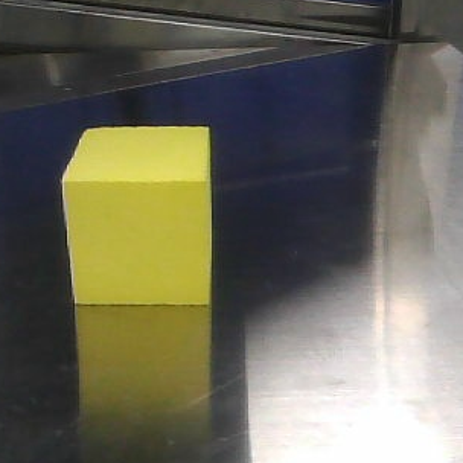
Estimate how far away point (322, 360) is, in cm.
29.6
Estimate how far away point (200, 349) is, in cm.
33.4
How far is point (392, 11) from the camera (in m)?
0.76
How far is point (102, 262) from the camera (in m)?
0.32
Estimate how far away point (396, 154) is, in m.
0.77
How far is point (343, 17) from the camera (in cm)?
77.0
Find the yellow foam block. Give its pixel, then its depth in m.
(137, 203), 0.308 m
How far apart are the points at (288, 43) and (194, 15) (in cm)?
10.0
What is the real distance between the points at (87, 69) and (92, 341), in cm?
44.2
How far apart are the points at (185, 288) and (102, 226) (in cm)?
4.5
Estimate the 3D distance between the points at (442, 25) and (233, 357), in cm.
52.9
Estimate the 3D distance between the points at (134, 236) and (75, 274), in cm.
3.2
